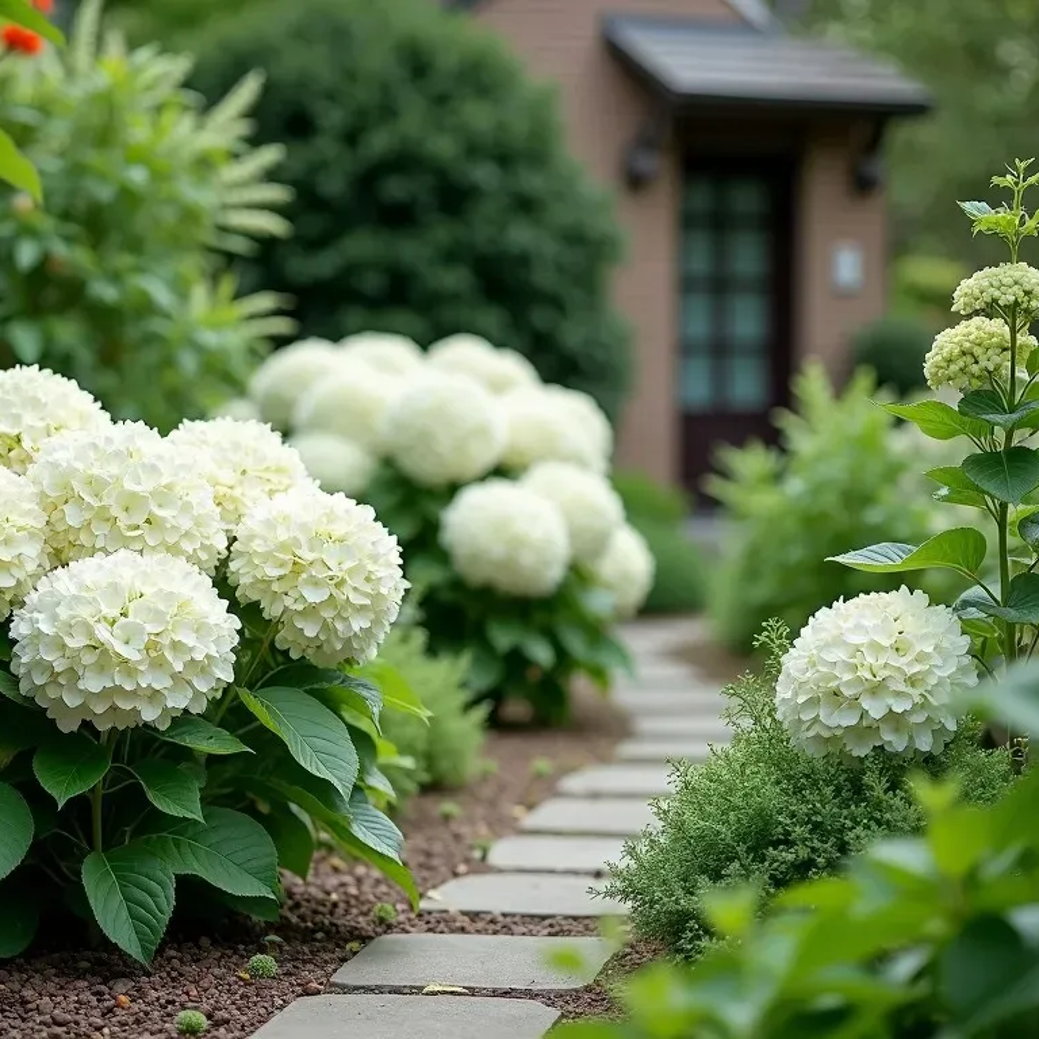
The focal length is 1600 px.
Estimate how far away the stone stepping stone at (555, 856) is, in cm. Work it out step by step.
Opposite edges: (487, 852), (620, 857)
Physical span ≈ 30.0 cm
Apparent span = √((620 - 487)² + (857 - 852)²) = 133 px
Distance from the camera = focal length · physical span / apparent span = 1600 · 30.0 / 133 = 360.9 cm
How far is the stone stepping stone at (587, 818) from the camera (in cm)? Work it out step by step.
Opposite edges: (524, 816), (654, 820)
Physical span ≈ 32.4 cm
Apparent span = √((654 - 524)² + (820 - 816)²) = 130 px
Distance from the camera = focal length · physical span / apparent span = 1600 · 32.4 / 130 = 398.8 cm
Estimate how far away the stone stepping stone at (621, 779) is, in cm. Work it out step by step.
Opposite edges: (560, 780), (669, 779)
Physical span ≈ 30.3 cm
Apparent span = √((669 - 560)² + (780 - 779)²) = 109 px
Distance from the camera = focal length · physical span / apparent span = 1600 · 30.3 / 109 = 444.8 cm
